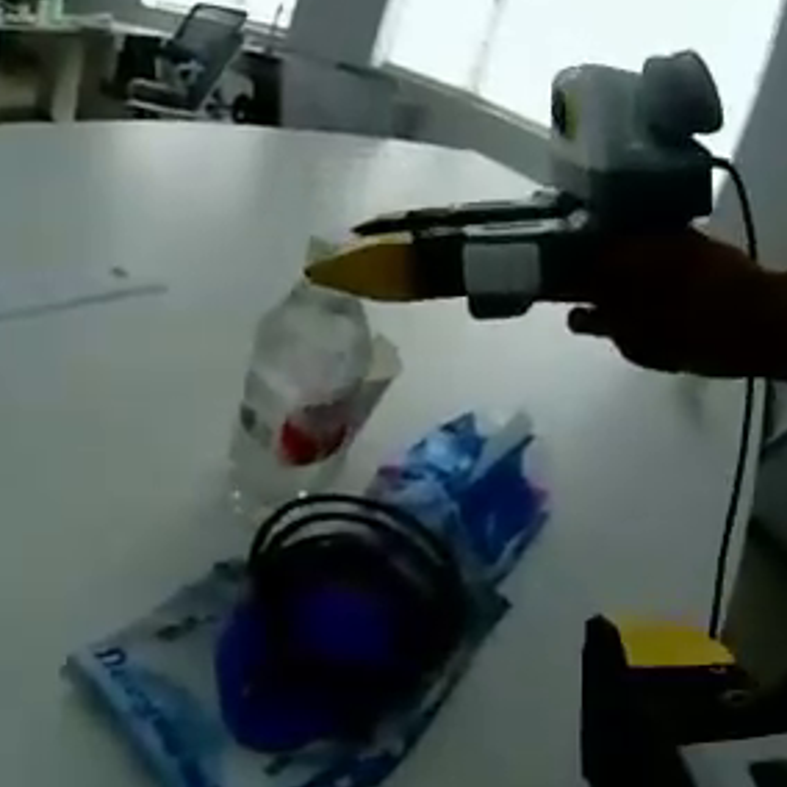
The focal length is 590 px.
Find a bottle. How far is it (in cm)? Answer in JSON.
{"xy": [297, 419], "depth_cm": 30.2}
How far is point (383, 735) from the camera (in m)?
0.24
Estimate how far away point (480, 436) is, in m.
0.45
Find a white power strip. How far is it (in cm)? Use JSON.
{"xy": [40, 295], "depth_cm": 47.1}
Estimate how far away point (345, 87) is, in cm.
244.6
